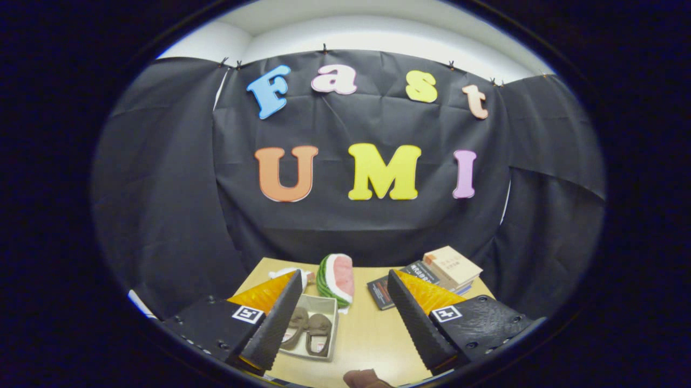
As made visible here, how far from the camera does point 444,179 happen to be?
2.786ft

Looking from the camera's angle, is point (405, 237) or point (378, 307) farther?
point (405, 237)

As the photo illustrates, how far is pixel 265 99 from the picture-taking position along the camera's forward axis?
74.3 centimetres

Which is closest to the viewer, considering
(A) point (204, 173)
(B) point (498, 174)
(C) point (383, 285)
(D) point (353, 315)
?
(D) point (353, 315)

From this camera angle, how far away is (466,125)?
773 mm

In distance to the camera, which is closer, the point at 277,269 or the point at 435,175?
the point at 277,269

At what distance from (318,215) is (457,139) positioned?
91.4 centimetres

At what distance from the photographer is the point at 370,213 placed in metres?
0.878

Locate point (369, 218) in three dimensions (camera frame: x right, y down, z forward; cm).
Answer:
(9.7, 12.6, 87.9)

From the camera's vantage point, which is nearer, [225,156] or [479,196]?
[225,156]

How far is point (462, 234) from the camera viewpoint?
0.921 m

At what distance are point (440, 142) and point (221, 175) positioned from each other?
1.268 metres

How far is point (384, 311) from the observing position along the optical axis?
1.703 feet

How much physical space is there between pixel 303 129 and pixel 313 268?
81.4cm

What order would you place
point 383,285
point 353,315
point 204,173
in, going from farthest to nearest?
point 204,173
point 383,285
point 353,315

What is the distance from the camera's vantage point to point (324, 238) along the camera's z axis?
2.918 feet

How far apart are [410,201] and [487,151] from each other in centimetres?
66.0

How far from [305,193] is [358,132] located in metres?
0.441

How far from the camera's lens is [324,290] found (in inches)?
21.26

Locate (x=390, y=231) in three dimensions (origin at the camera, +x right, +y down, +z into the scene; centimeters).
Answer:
(20.8, 20.8, 88.5)

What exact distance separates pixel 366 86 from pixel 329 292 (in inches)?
43.18

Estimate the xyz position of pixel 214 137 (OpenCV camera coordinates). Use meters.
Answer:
(-0.808, -0.408, 0.732)

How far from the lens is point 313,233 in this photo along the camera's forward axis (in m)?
0.882
